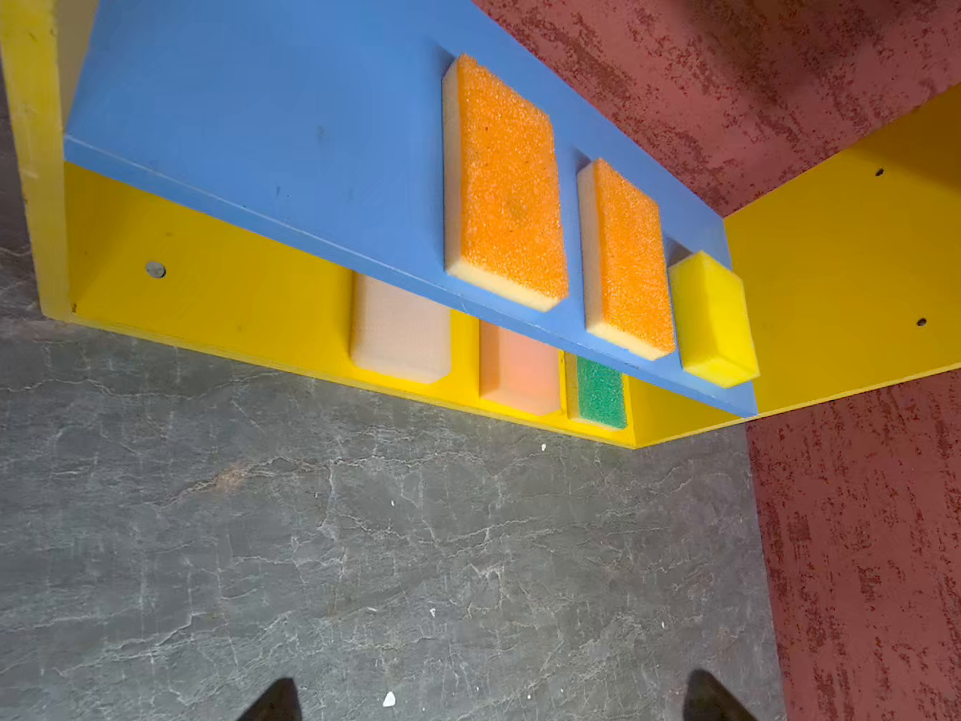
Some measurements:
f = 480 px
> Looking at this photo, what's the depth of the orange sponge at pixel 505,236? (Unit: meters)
0.245 meters
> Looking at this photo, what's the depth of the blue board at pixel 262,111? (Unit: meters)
0.198 meters
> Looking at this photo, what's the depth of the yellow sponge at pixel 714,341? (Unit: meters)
0.358 meters
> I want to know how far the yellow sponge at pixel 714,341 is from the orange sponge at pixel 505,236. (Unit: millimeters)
197 millimeters
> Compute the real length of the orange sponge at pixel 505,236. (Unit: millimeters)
118 millimeters
